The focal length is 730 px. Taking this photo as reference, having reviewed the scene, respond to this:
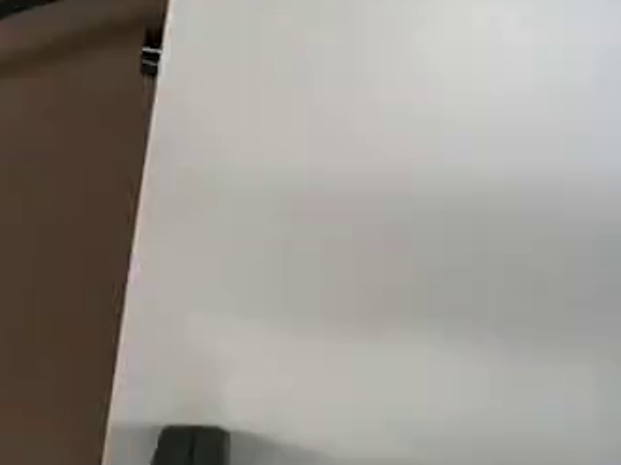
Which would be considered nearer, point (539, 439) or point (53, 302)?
point (539, 439)

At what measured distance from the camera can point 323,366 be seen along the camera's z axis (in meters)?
0.151

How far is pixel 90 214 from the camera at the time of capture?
35.0cm

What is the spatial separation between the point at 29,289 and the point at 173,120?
24.8 cm

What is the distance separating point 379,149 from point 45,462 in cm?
30.6

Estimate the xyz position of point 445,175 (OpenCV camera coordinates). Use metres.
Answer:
(0.026, -0.011, 0.147)

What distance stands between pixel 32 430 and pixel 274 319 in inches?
10.72

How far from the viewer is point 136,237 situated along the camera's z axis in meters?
0.143

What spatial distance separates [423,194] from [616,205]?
0.128ft

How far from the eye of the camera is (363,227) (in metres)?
0.147

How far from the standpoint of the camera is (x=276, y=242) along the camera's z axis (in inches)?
5.74

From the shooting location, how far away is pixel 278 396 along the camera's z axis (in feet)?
0.495

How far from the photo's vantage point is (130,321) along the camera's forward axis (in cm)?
14.5

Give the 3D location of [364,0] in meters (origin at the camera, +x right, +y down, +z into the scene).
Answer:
(0.010, -0.044, 0.139)

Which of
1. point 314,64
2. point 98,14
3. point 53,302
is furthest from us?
point 53,302

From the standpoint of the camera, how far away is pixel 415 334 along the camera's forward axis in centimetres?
15.2

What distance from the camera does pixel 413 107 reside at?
14.4 cm

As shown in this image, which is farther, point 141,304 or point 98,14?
point 98,14

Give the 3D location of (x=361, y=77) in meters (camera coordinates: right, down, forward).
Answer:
(0.009, -0.030, 0.142)

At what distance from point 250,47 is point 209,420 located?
0.076m

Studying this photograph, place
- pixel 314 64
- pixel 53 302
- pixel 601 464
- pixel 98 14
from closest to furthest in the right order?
1. pixel 314 64
2. pixel 601 464
3. pixel 98 14
4. pixel 53 302

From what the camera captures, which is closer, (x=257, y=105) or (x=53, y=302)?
(x=257, y=105)

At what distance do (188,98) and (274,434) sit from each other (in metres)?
0.071
